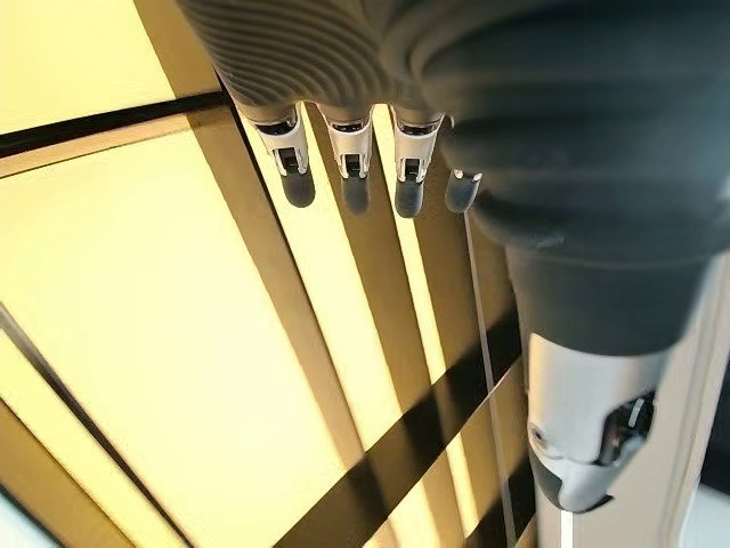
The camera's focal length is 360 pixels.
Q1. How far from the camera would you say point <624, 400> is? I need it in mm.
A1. About 82 mm from the camera.

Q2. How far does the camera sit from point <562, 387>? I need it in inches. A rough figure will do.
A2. 3 in from the camera.

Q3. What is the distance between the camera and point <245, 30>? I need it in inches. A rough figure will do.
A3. I'd say 3 in.

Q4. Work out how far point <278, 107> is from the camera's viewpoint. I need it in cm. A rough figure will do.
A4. Roughly 9 cm from the viewpoint.

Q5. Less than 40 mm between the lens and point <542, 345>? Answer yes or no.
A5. no

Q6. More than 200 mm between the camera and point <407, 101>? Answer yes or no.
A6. no

